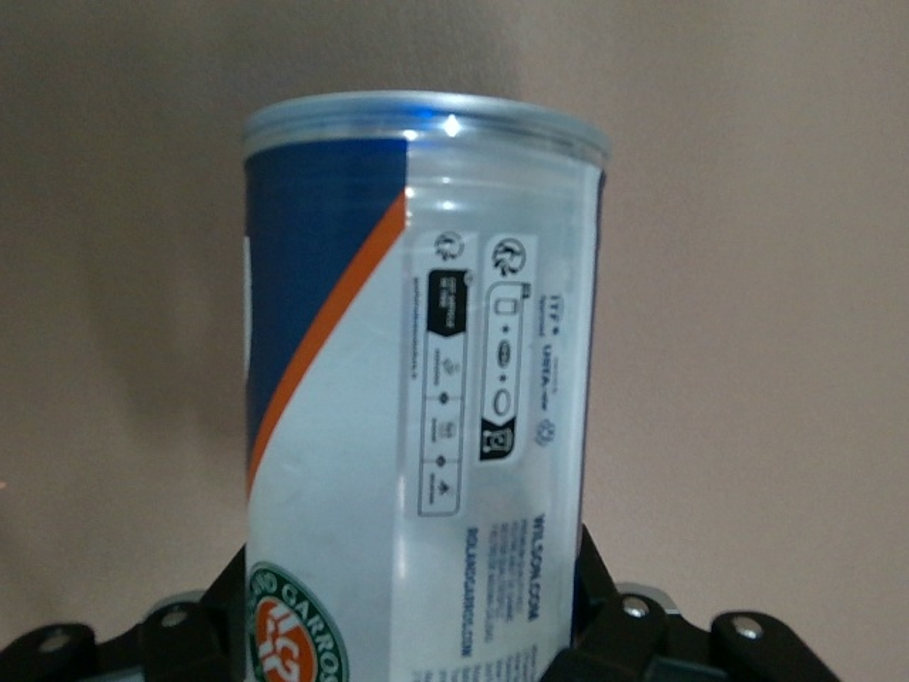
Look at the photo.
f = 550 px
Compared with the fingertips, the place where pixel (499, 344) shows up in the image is higher.
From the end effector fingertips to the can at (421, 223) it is 4 inches.
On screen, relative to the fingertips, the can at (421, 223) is higher.
